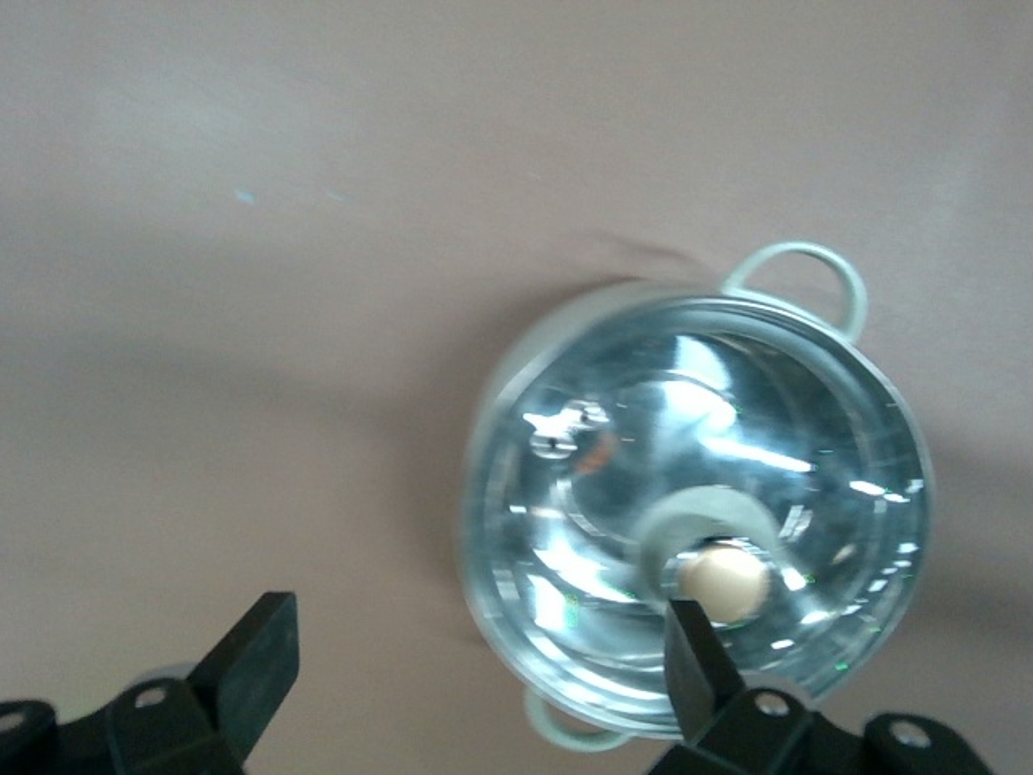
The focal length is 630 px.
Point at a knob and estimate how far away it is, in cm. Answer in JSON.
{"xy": [723, 583], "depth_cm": 26.3}
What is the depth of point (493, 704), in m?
0.490
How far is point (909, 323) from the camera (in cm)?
43.7
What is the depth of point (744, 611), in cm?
26.5
